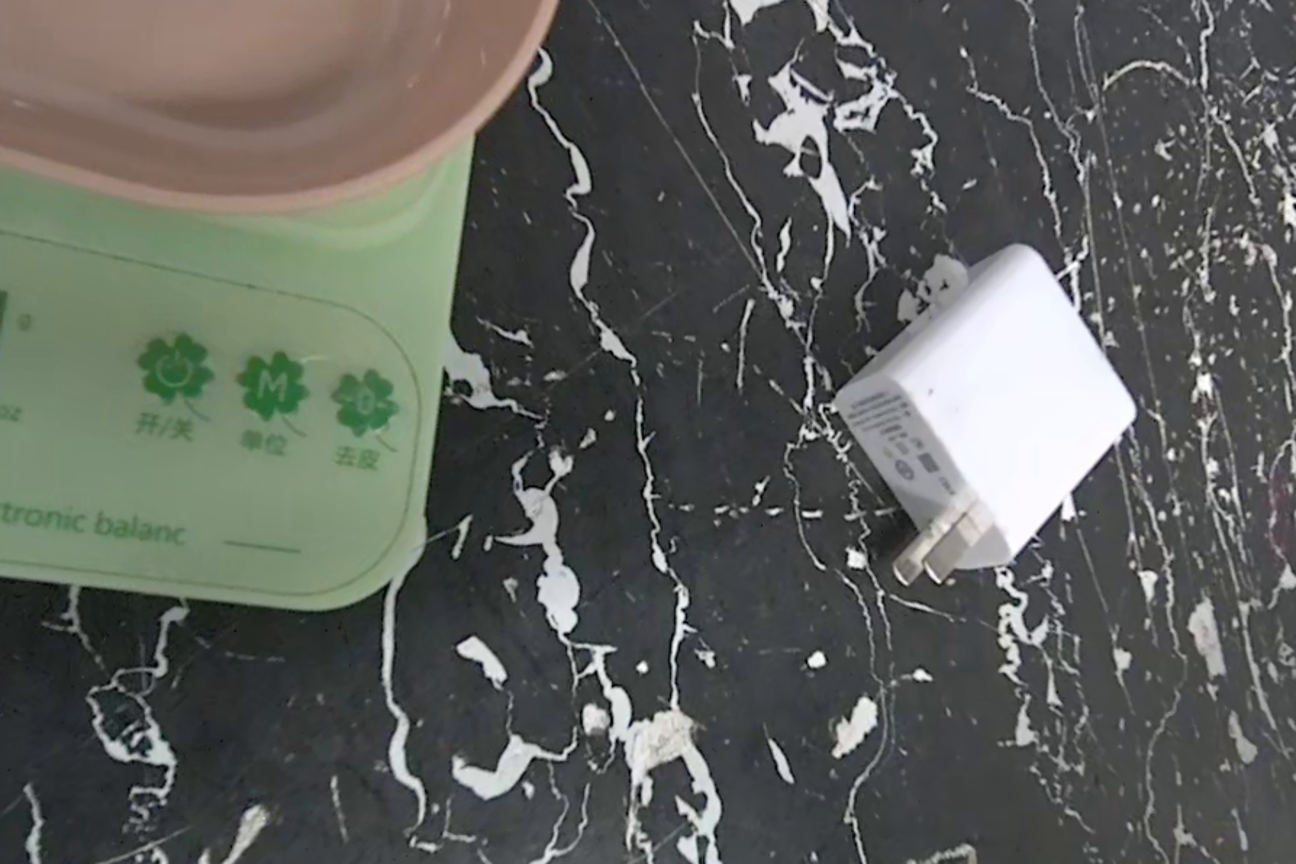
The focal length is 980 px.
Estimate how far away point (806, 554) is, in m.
0.225
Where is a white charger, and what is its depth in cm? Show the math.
Pixel: (986, 409)
Endpoints: (897, 339), (1057, 508)
Size in the image = sqrt((1057 - 897)**2 + (508 - 339)**2) = 233 px
Actual size ~ 5.1 cm
Distance from the camera = focal length * actual size / size in the image = 980 * 5.1 / 233 = 21.5 cm
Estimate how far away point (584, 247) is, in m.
0.212
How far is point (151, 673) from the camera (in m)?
0.172
